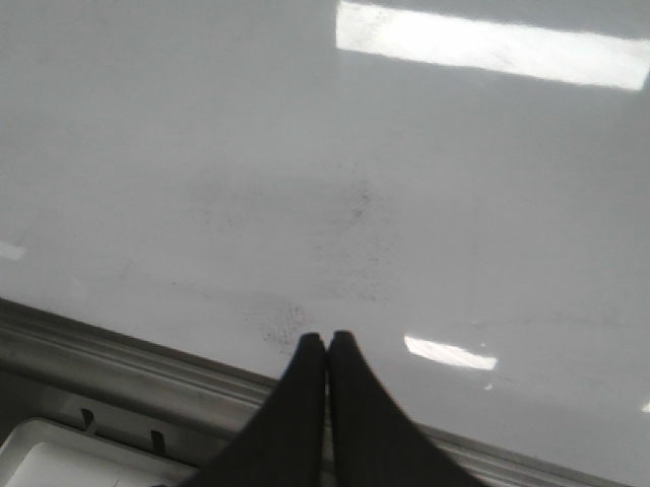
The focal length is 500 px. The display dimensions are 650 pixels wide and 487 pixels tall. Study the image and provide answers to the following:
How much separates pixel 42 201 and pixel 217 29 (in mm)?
82

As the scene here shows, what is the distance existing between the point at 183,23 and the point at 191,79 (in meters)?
0.020

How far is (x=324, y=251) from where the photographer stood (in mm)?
159

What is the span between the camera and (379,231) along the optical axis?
6.22 inches

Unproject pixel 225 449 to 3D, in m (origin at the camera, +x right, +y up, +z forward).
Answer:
(-0.015, -0.032, 0.073)

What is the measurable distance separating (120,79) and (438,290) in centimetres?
12.7

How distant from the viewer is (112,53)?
171 millimetres

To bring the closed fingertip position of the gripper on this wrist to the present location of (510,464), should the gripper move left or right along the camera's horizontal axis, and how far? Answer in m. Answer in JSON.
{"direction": "right", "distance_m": 0.050}

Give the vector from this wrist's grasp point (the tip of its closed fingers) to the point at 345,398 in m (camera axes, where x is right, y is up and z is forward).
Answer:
(0.002, 0.003, -0.032)

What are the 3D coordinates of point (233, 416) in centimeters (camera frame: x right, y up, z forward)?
(-2.7, -5.3, 14.3)

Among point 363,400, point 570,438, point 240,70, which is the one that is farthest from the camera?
point 240,70

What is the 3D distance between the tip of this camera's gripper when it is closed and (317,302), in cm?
4.0

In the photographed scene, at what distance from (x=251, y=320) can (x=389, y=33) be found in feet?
0.338

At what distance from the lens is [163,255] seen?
161 mm

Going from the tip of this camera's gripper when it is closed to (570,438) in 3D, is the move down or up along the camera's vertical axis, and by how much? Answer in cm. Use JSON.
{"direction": "down", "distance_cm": 2.7}

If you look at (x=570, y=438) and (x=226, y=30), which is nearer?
(x=570, y=438)

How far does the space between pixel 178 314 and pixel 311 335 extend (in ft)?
0.200

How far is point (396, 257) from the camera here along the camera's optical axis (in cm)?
15.6

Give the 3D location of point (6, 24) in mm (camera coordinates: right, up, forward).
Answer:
(-111, 72, 173)

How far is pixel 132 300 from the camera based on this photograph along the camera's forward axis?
6.26 inches

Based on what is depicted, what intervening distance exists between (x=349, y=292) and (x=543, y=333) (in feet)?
0.193

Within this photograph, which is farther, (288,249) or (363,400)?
(288,249)

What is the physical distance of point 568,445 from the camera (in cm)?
14.2

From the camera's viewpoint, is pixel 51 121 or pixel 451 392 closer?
pixel 451 392

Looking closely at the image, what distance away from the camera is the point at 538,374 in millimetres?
147

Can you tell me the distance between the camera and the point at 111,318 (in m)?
0.158

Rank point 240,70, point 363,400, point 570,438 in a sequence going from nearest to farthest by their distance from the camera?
point 363,400
point 570,438
point 240,70
